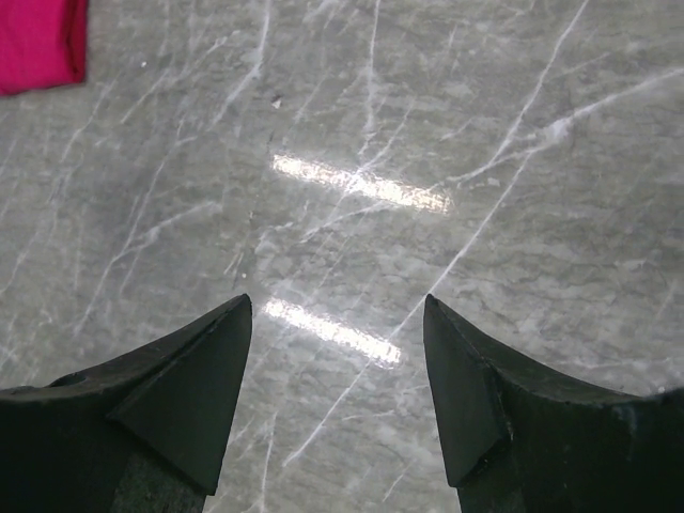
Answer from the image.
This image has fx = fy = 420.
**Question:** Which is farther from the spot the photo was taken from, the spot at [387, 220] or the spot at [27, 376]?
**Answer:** The spot at [27, 376].

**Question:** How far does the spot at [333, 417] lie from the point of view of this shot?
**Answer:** 355 mm.

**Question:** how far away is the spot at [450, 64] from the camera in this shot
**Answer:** 320 mm.

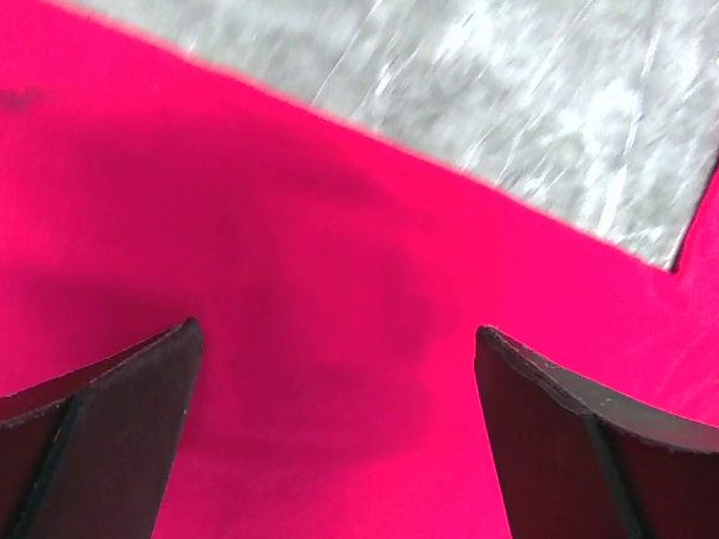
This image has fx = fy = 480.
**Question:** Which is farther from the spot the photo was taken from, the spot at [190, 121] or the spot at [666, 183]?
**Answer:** The spot at [666, 183].

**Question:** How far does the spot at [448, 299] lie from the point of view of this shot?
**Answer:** 191 mm.

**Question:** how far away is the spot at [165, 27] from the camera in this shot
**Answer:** 132 mm.

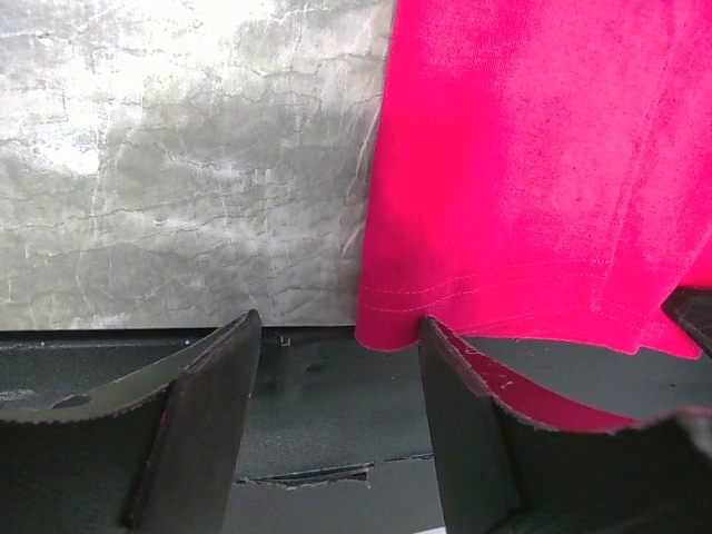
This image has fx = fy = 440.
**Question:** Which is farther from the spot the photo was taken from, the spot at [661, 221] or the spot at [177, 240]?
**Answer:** The spot at [661, 221].

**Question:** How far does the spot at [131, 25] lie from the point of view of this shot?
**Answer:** 107 mm.

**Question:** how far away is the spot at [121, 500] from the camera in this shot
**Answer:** 66 mm.

